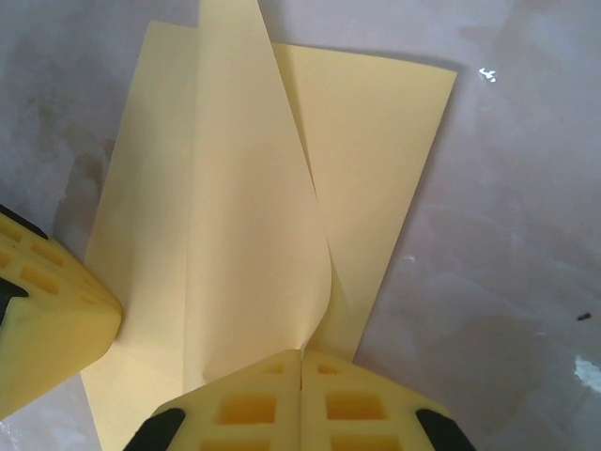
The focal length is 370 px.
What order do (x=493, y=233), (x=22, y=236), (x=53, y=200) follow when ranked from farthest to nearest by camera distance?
1. (x=53, y=200)
2. (x=22, y=236)
3. (x=493, y=233)

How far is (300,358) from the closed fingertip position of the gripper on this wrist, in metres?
0.011

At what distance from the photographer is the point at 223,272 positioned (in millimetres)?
103

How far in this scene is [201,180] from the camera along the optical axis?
10.5 centimetres

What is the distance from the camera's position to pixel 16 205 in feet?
0.450

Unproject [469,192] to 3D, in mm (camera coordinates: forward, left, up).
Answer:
(84, -38, 9)

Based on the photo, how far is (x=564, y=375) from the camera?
77mm

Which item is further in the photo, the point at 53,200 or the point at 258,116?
the point at 53,200

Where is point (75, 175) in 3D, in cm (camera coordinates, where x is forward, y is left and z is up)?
(12.7, 7.8, 1.9)

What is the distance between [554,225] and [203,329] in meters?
0.092

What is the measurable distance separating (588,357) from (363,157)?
0.212 ft

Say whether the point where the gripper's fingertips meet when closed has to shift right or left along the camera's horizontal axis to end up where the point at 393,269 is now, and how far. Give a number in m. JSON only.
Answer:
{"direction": "right", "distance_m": 0.022}

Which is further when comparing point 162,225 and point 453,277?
point 162,225

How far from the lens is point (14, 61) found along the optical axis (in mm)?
138

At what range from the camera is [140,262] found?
11.6cm

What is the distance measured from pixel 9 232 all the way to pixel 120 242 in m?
0.029

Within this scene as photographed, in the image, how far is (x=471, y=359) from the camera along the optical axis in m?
0.083

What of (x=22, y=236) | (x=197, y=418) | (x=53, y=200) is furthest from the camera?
(x=53, y=200)

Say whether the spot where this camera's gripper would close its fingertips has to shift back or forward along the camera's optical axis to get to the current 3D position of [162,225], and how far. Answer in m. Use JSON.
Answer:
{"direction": "forward", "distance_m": 0.020}

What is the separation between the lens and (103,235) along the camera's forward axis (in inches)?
4.79

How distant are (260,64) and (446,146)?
0.175 feet

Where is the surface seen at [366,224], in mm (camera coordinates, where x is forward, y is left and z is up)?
(91, -16, 1)

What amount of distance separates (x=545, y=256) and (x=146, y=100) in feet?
0.387

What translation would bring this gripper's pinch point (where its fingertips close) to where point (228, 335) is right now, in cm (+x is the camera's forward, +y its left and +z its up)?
(1.0, 2.1, 0.6)

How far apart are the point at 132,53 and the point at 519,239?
0.407 ft

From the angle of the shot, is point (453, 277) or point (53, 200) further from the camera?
point (53, 200)

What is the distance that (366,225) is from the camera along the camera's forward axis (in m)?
0.091
